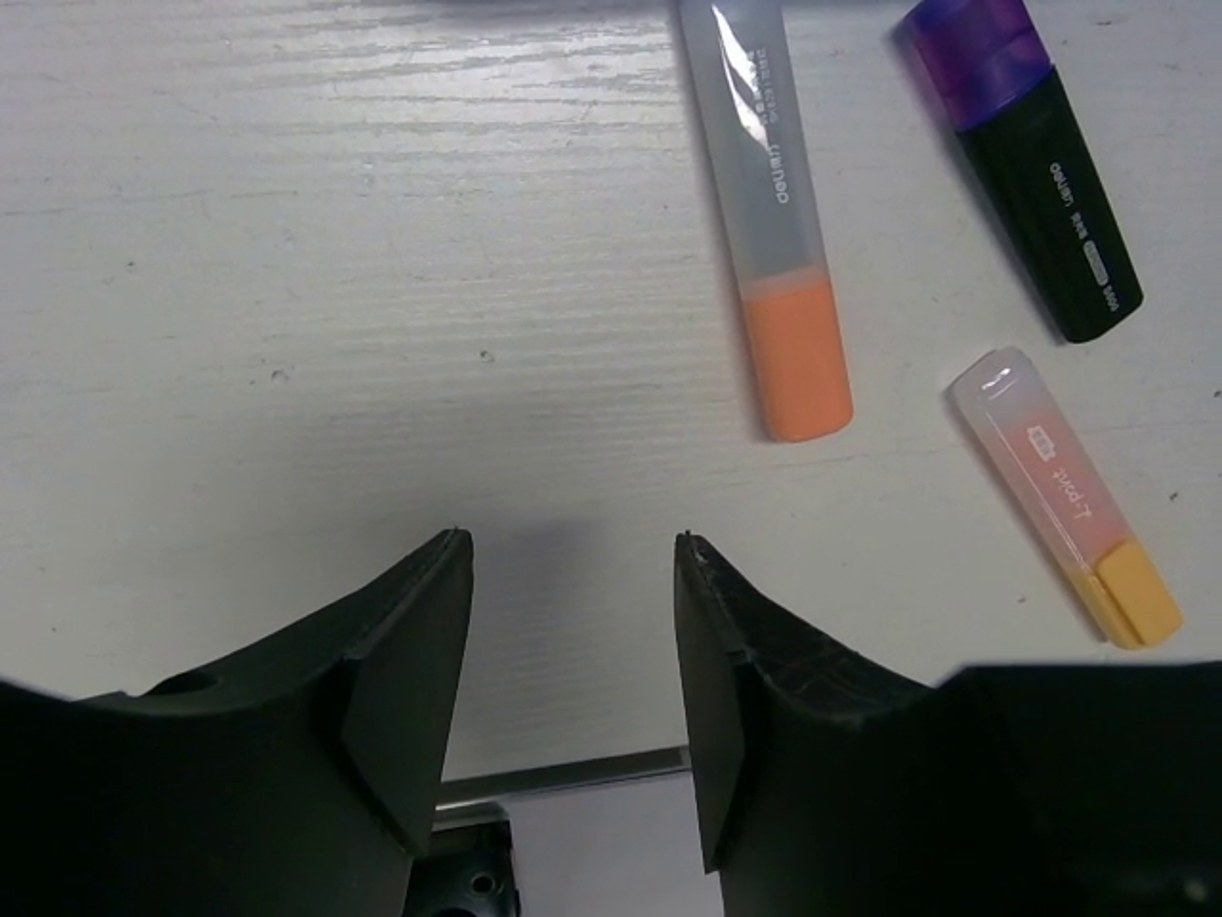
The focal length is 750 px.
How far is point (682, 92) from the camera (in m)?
0.190
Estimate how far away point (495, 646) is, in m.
0.227
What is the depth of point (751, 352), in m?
0.211
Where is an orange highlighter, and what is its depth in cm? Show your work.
Location: (736, 42)
Edge pixels: (725, 223), (813, 207)
Size in pixels = √((813 − 725)² + (223 − 207)²) = 89 px
Physical size ≈ 2.2 cm
Depth = focal length × physical size ÷ size in pixels = 750 × 2.2 ÷ 89 = 18.5 cm
